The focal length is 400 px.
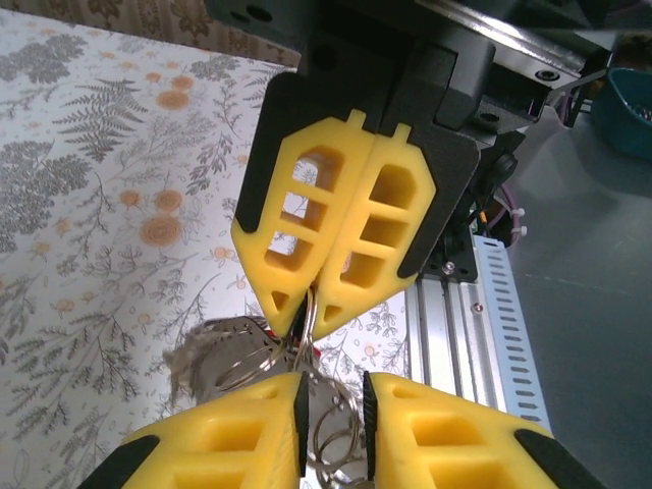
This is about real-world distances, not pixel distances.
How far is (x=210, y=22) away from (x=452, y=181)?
0.662 metres

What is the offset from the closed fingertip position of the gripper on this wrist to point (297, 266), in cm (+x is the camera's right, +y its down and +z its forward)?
(-1.0, -2.9, 1.5)

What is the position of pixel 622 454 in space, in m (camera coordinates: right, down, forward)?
(0.261, 0.187, 0.350)

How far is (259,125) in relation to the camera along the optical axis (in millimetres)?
92

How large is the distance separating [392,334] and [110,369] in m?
0.245

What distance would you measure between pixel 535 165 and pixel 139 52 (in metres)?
0.600

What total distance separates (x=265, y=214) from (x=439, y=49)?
56mm

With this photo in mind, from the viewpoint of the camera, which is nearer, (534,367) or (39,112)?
(534,367)

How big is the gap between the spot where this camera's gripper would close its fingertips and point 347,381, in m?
0.266

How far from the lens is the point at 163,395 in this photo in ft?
1.025

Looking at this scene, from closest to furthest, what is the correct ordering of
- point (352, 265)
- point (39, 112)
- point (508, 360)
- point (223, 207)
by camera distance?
point (352, 265)
point (508, 360)
point (223, 207)
point (39, 112)

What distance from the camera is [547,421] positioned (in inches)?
14.02

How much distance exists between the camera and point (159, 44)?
59.0 cm

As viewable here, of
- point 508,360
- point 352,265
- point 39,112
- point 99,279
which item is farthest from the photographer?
point 39,112

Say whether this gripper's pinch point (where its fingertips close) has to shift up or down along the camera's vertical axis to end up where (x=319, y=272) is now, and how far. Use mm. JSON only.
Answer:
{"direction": "up", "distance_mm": 27}

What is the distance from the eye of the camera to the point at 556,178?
567 millimetres

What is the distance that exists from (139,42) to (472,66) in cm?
64.2

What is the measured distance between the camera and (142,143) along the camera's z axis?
46.7cm

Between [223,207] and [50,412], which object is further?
[223,207]

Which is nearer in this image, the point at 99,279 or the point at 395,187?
the point at 395,187

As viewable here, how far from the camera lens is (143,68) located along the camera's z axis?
1.801ft

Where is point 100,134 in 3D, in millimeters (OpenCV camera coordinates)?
(-270, -130, 463)

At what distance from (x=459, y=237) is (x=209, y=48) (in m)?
0.516

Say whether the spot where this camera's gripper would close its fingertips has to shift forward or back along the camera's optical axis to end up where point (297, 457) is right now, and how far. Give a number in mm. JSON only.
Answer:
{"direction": "back", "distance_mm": 22}

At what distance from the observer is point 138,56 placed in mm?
564

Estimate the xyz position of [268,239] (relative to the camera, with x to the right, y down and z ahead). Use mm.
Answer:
(-16, -1, 103)

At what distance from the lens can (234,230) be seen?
10.2 cm
